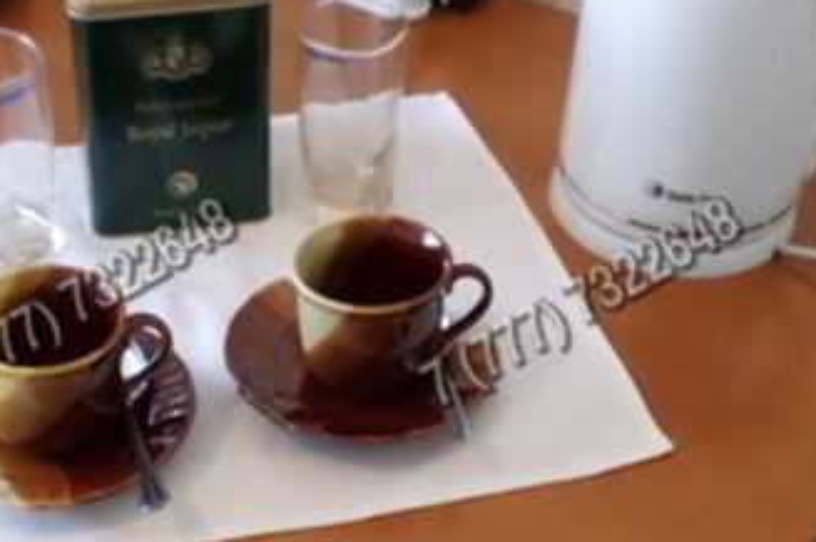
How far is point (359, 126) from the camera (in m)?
0.841
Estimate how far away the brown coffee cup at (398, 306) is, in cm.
75.6
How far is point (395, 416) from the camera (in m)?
0.764
